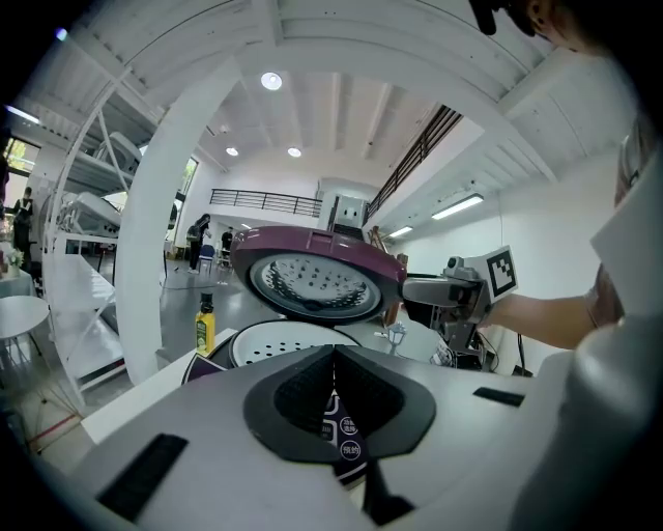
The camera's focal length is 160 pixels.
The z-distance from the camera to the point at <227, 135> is 465.4cm.
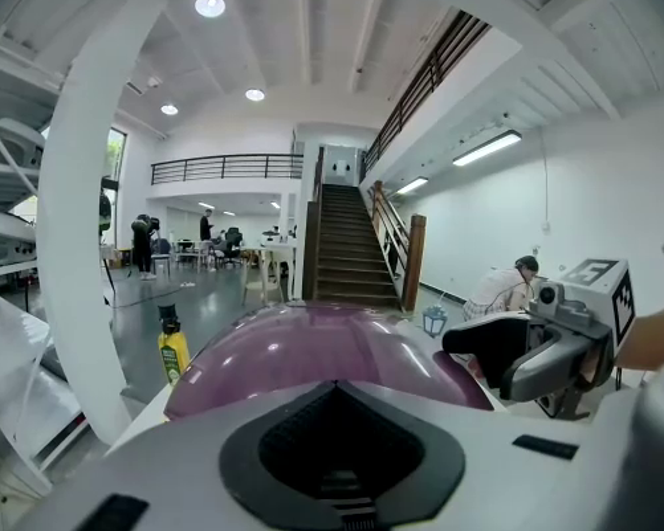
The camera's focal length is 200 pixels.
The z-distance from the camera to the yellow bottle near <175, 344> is 32.5cm.
